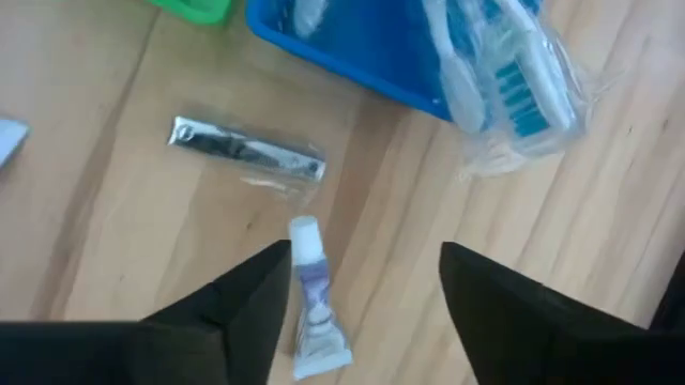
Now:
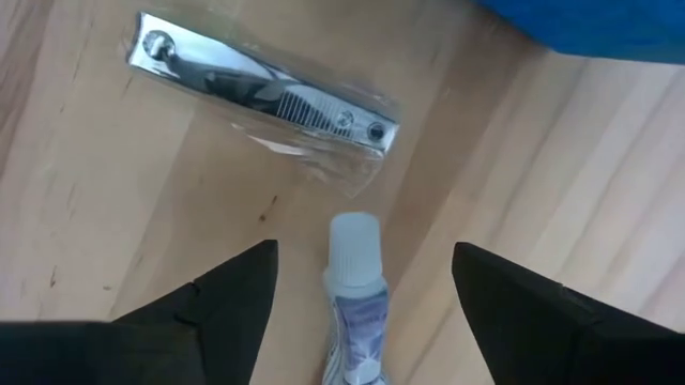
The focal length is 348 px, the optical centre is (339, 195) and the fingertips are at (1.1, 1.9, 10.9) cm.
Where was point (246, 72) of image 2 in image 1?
[234, 141]
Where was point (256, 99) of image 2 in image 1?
[241, 155]
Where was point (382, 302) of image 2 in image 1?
[325, 265]
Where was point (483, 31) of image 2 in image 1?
[373, 103]
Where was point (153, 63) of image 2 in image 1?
[181, 141]
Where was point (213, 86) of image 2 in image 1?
[216, 150]
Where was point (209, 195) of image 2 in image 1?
[215, 214]
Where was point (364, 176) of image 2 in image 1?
[309, 194]
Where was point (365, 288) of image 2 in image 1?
[312, 258]
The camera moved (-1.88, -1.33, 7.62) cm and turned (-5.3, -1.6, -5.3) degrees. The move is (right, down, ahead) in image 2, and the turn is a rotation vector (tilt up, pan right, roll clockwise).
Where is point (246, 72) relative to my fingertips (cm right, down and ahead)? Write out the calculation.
Match in image 1: (234, 141)
Lens distortion: small
With the camera's turn undone = (234, 141) rotated by (5.3, 1.6, 5.3) degrees = (249, 99)
Parallax in y = 99 - 72 = 27 px
Pixels from centre = 99 - 195 = -96 px
Depth = (focal length * move down - pixels from centre * move ahead) / parallax = (348 * (-1.33) - (-96) * 7.62) / 27 = (-462.84 - (-731.52)) / 27 = 268.68 / 27 = 10.0 cm
Right of the camera = (x - centre x) * depth / focal length = (246 - 339) * 10.0 / 348 = -2.7 cm
Down from the camera = (y - centre y) * depth / focal length = (72 - 195) * 10.0 / 348 = -3.5 cm
From the fingertips = (right, down, depth) - fingertips = (-2.7, -3.5, 10.0) - (1.1, 1.9, 10.9) = (-3.8, -5.4, -0.9) cm
Would closing now pinch that exact spot? no
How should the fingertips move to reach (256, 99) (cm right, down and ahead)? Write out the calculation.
Match in image 1: (241, 155)
Lens distortion: small
With the camera's turn undone = (241, 155) rotated by (5.3, 1.6, 5.3) degrees = (256, 114)
Parallax in y = 114 - 99 = 15 px
Pixels from centre = 114 - 195 = -81 px
Depth = (focal length * move down - pixels from centre * move ahead) / parallax = (348 * (-1.33) - (-81) * 7.62) / 15 = (-462.84 - (-617.22)) / 15 = 154.38 / 15 = 10.3 cm
Right of the camera = (x - centre x) * depth / focal length = (256 - 339) * 10.3 / 348 = -2.5 cm
Down from the camera = (y - centre y) * depth / focal length = (99 - 195) * 10.3 / 348 = -2.8 cm
From the fingertips = (right, down, depth) - fingertips = (-2.5, -2.8, 10.3) - (1.1, 1.9, 10.9) = (-3.6, -4.7, -0.6) cm
Would closing now pinch that exact spot? no
